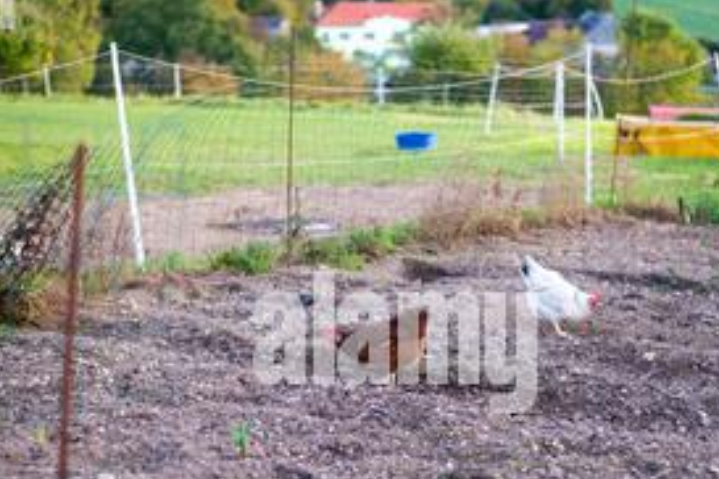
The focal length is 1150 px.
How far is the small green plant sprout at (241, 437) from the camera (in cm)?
484.0
